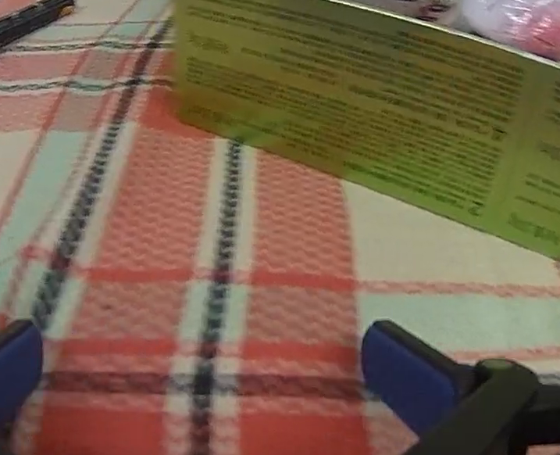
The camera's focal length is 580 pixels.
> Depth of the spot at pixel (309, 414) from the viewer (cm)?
14.0 centimetres from the camera.
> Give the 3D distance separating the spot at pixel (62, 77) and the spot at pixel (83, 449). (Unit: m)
About 0.197 metres apart.
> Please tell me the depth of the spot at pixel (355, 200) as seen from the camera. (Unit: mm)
That's 210 millimetres.
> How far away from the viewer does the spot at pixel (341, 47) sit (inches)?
Close to 7.4 inches.
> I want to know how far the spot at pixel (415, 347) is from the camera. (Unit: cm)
I'd say 11.4 centimetres.
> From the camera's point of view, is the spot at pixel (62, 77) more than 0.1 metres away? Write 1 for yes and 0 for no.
1
